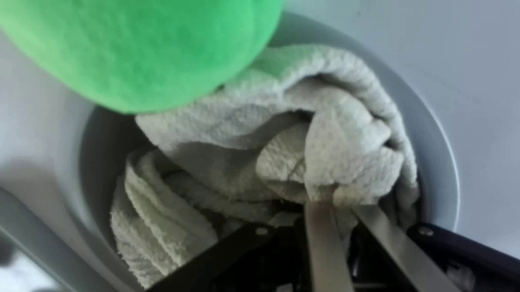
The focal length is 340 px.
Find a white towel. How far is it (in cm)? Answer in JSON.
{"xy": [292, 136], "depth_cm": 11.1}
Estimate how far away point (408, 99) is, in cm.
10.5
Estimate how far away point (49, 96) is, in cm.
12.7
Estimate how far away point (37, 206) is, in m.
0.160
